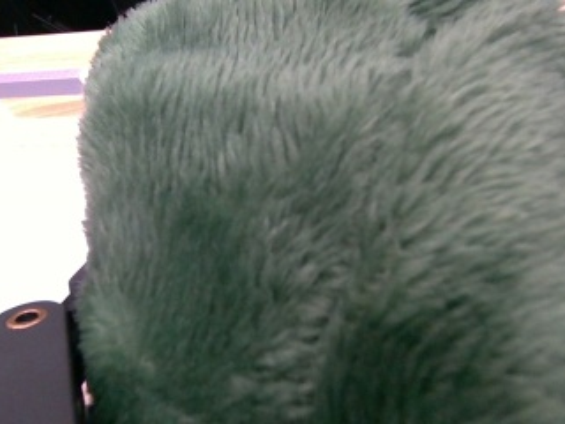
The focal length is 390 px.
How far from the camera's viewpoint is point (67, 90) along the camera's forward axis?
0.823 ft

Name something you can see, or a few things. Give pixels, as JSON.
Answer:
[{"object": "fur", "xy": [341, 219]}]

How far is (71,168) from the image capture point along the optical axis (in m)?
0.307

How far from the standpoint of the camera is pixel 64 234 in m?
0.276

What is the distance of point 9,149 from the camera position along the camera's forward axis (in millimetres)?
310

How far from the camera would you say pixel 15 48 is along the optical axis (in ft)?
1.409

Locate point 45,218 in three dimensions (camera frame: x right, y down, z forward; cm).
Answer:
(-18.1, 0.5, 28.7)

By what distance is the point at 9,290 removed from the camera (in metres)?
0.258

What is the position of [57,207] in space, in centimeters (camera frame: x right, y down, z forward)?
(-17.3, -0.3, 29.0)

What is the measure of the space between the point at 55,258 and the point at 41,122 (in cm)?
10.3

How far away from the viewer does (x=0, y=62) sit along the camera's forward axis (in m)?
0.419

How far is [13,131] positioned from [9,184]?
0.152ft

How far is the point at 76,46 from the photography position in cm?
41.0
